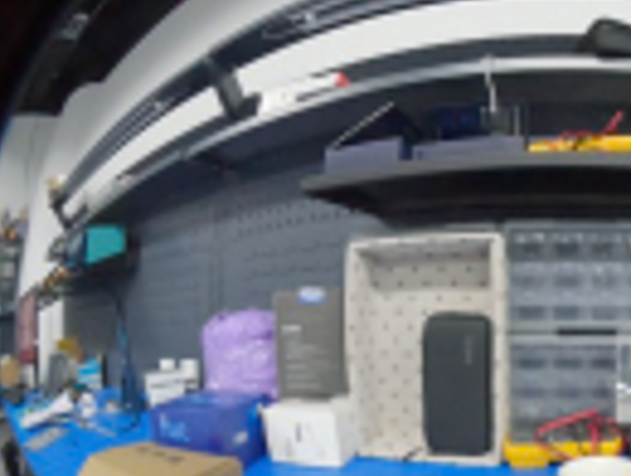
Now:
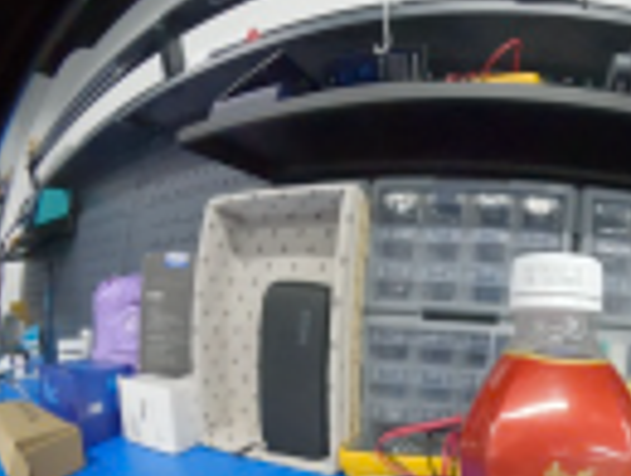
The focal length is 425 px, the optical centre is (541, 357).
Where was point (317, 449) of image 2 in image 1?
[482, 446]
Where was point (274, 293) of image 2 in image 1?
[434, 324]
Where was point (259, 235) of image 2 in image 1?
[399, 272]
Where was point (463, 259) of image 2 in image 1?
[587, 287]
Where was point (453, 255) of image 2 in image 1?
[579, 283]
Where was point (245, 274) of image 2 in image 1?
[387, 306]
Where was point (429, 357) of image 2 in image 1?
[563, 365]
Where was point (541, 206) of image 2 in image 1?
out of view
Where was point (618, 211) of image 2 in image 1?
out of view
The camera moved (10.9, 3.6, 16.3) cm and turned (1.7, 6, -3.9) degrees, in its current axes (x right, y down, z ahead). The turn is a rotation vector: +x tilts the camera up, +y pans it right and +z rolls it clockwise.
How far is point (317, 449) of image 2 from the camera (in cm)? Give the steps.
Same point in image 1: (482, 446)
Lens distortion: too large to triangulate
Depth ≈ 47.1 cm
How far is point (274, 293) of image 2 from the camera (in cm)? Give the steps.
Same point in image 1: (434, 324)
Lens distortion: too large to triangulate
Depth ≈ 44.5 cm
